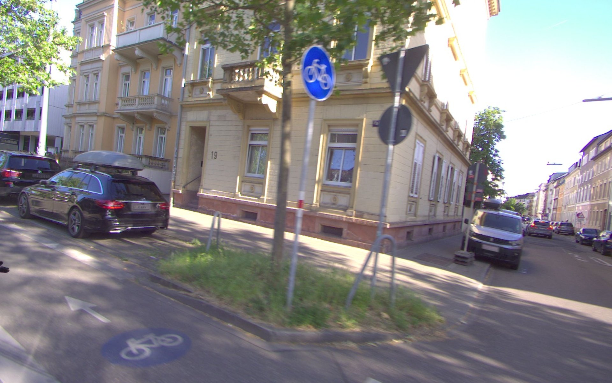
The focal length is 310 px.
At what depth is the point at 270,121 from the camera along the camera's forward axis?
454 inches

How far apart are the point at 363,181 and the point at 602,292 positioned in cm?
686

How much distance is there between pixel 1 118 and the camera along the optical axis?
4401 cm

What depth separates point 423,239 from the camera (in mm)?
12907

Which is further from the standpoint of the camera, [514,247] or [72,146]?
[72,146]

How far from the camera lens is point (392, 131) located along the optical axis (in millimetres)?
4530

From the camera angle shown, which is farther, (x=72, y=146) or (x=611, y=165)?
(x=611, y=165)

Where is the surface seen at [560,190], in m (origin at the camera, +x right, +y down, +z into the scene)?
(63.88, -2.32, 79.29)

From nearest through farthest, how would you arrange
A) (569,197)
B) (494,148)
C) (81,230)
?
(81,230) → (494,148) → (569,197)

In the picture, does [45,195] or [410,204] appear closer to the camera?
[45,195]

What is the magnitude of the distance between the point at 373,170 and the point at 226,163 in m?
6.12

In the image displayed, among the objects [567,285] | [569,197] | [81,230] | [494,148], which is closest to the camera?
[81,230]

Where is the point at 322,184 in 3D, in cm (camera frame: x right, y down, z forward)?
(48, -48, 1033)

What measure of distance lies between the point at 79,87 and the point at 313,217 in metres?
26.6

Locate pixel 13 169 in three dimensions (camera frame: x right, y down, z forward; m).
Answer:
(-8.91, -0.90, 9.55)

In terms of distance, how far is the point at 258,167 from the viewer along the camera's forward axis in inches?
480

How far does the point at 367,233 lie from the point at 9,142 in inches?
2340

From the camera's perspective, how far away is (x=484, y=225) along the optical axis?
1090cm

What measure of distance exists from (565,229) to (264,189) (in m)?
47.0

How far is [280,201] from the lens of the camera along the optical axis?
4.64 metres

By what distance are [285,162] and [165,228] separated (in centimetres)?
431

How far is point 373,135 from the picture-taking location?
9448 mm

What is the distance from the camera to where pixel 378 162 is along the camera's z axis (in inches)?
368
